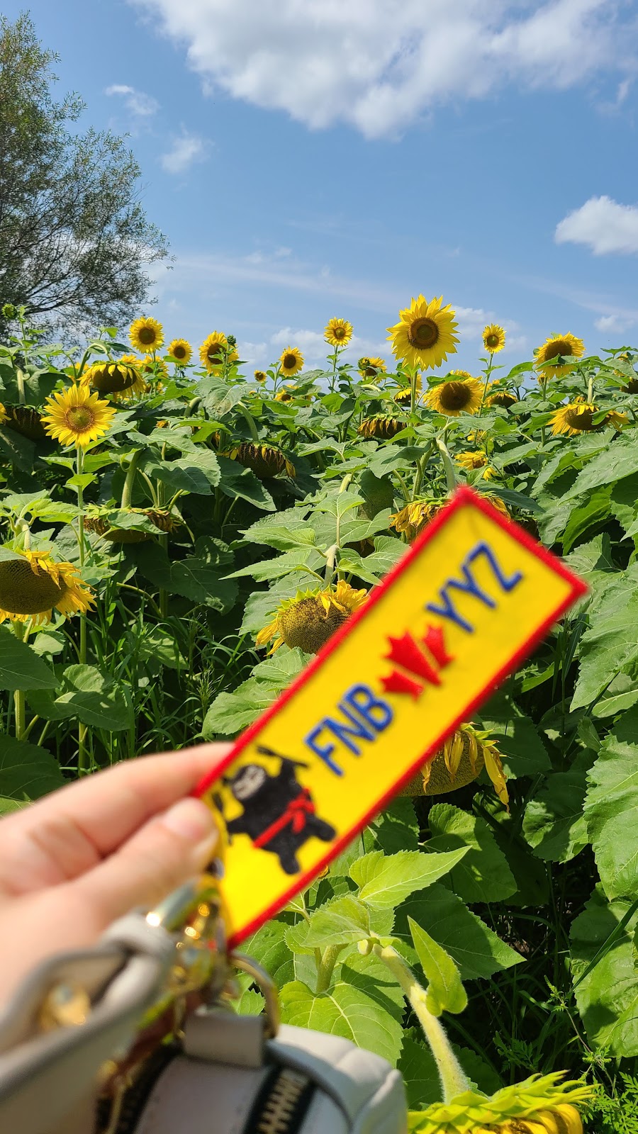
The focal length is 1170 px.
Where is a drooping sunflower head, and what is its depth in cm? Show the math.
Pixel: (311, 617)
Edges: (258, 646), (366, 591)
Apparent span = sqrt((366 - 258)^2 + (646 - 591)^2) = 121 px
Physical span: about 17.0 cm
Distance = focal length * physical span / apparent span = 1170 * 17.0 / 121 = 164.4 cm
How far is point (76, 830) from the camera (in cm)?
74.6
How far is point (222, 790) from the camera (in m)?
0.772
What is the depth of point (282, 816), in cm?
76.1
